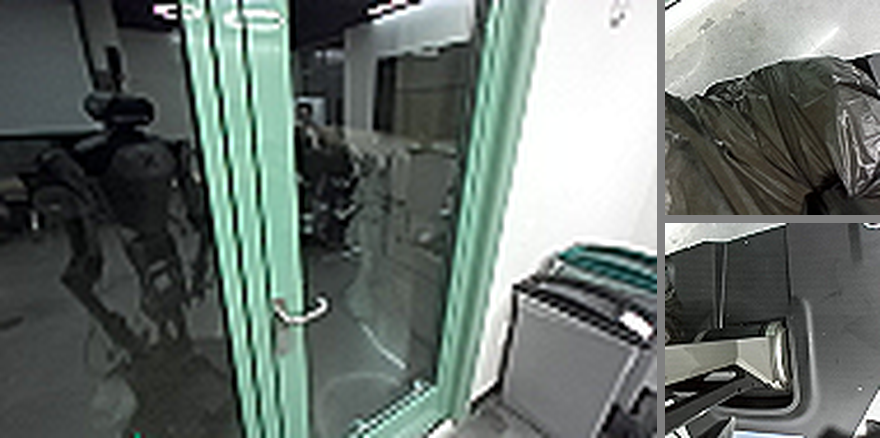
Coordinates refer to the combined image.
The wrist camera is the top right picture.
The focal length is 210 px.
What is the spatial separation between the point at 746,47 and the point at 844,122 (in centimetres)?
71.3

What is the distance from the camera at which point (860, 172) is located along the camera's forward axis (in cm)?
11.9

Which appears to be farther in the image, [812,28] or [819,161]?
[812,28]

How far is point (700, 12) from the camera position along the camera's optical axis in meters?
0.77

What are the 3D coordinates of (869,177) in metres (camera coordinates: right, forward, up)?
(0.058, 0.119, -0.042)

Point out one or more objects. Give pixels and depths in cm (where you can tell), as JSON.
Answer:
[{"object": "floor", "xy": [785, 35], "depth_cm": 82.0}, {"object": "trash bag", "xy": [768, 126]}]

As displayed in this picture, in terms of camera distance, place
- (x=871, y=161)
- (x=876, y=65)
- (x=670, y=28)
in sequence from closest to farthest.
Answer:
1. (x=871, y=161)
2. (x=876, y=65)
3. (x=670, y=28)

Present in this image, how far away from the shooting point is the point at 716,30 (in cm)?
77.5

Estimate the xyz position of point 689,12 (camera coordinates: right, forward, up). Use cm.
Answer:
(-29.5, 76.2, 33.8)

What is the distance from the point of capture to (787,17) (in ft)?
2.74

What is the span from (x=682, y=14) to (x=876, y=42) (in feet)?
2.55

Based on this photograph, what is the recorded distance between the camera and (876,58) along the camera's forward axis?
538mm

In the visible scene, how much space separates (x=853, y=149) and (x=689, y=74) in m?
0.72

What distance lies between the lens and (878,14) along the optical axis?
88.6 centimetres

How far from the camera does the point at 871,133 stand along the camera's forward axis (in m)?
0.13

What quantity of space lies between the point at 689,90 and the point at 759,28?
348mm

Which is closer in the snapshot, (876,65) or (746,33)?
(876,65)

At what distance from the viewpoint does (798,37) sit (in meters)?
0.83
